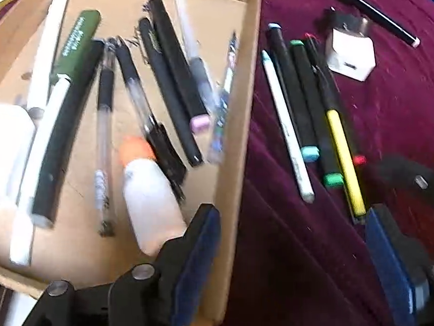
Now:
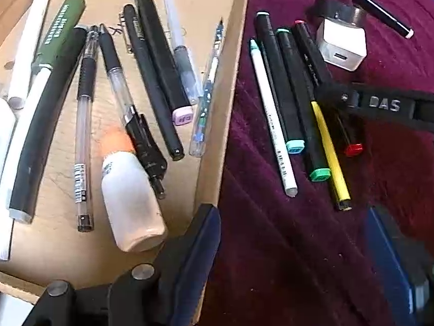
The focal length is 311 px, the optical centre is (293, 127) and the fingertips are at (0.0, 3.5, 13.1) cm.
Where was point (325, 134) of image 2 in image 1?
[339, 142]
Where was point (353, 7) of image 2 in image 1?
[360, 18]
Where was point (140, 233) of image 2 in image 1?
[162, 238]
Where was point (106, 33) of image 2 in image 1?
[123, 45]
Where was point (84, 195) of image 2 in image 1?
[106, 201]
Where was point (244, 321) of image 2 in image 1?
[262, 322]
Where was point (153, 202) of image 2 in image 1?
[175, 207]
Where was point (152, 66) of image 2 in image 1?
[169, 78]
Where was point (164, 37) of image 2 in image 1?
[179, 49]
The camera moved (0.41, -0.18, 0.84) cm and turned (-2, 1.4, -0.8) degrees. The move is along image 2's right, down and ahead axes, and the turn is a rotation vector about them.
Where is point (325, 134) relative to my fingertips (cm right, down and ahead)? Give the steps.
Same point in image 1: (339, 142)
Lens distortion: small
Without the rotation = (339, 142) rotated by (2, -1.4, 0.8) degrees = (331, 132)
Disparity in x = 331 − 325 = 6 px, too small to triangulate
Depth ≈ 23.3 cm
Right of the camera = (x − centre x) × depth / focal length = (325 − 293) × 23.3 / 311 = 2.4 cm
Down from the camera = (y − centre y) × depth / focal length = (134 − 127) × 23.3 / 311 = 0.5 cm
Offset = (right, down, depth) − fingertips = (2.4, 0.5, 23.3) − (0.0, 3.5, 13.1) = (2.4, -3.0, 10.2) cm
Would closing now pinch that exact spot? no
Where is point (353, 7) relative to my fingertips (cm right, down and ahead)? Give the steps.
Same point in image 1: (360, 18)
Lens distortion: too large to triangulate
Depth ≈ 29.3 cm
Right of the camera ≈ 6.0 cm
Down from the camera ≈ -12.1 cm
Offset = (right, down, depth) − fingertips = (6.0, -12.1, 29.3) − (0.0, 3.5, 13.1) = (6.0, -15.6, 16.2) cm
Would closing now pinch that exact spot? no
